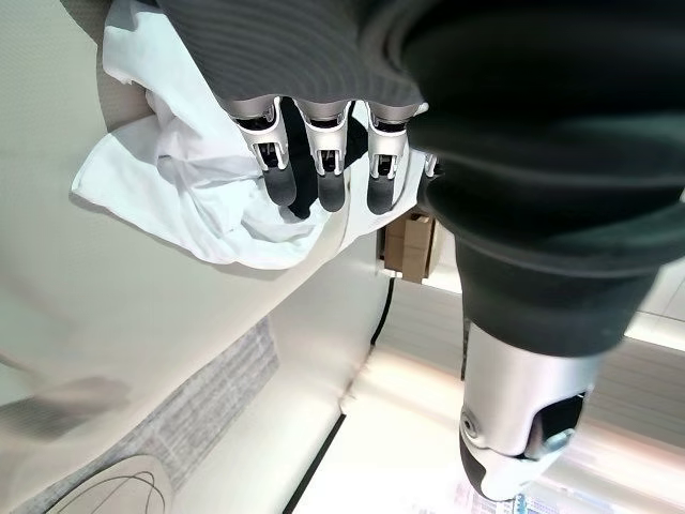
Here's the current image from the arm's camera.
Pixel (375,413) has a depth from the camera of 2213 mm.
Pixel (5,311) is more remote from the camera than pixel (530,392) by 217 mm.
The estimated distance from pixel (154,238) to pixel (79,121) is 115 mm.
The z-distance from the camera to pixel (163,40) is 265 mm.
